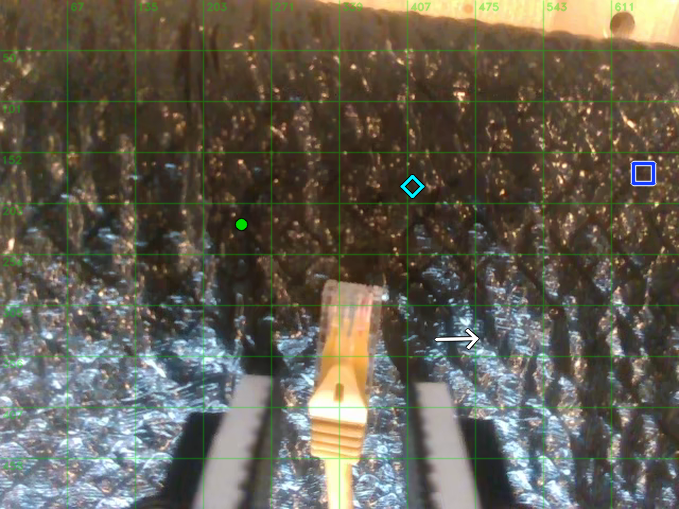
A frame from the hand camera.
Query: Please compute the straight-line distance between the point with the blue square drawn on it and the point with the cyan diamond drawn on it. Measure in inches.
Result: About 2.0 inches.
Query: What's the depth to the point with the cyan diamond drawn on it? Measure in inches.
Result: About 5.4 inches.
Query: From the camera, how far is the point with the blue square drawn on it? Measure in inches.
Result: About 5.6 inches.
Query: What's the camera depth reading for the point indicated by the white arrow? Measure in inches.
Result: About 6.0 inches.
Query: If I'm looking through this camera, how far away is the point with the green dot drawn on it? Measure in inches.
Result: About 5.3 inches.
